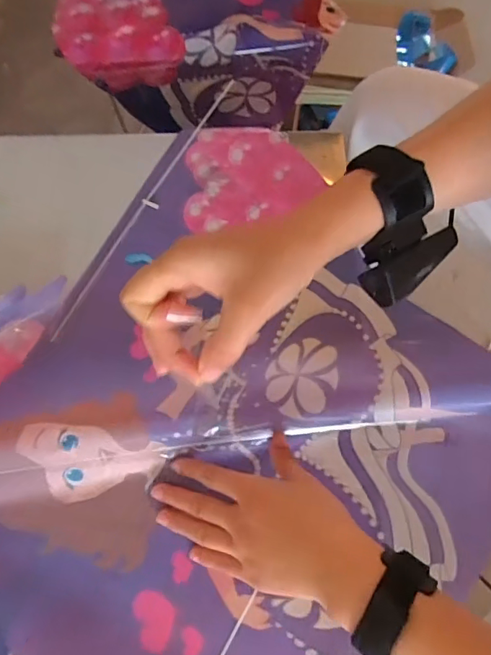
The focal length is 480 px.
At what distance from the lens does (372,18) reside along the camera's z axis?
127.7cm

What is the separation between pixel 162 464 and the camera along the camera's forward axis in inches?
17.19

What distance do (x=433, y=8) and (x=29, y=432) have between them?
141.2cm

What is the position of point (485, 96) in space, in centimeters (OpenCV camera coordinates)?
(14.7, -14.1, 27.5)

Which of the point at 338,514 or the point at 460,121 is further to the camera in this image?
the point at 338,514

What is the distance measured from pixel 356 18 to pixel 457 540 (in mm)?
1363

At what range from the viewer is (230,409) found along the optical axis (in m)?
0.411

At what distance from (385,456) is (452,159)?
0.862ft

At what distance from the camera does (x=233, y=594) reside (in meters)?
0.408

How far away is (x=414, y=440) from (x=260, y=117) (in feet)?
1.733

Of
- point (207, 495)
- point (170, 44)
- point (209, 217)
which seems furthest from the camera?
point (170, 44)

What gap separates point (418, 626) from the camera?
0.276 meters

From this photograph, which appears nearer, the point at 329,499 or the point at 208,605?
the point at 329,499

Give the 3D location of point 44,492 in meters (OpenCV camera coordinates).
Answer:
(-0.170, 0.139, 0.437)

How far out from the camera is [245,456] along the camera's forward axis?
0.433m

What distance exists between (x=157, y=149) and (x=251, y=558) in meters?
0.417

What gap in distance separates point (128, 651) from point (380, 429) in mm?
265

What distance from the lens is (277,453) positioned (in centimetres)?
42.1

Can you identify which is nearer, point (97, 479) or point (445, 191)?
point (445, 191)

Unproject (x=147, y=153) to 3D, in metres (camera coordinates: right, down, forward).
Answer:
(-0.108, -0.195, 0.534)

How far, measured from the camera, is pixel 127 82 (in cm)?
66.8

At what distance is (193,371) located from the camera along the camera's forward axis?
0.292m

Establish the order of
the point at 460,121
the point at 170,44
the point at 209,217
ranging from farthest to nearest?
the point at 170,44 > the point at 209,217 > the point at 460,121
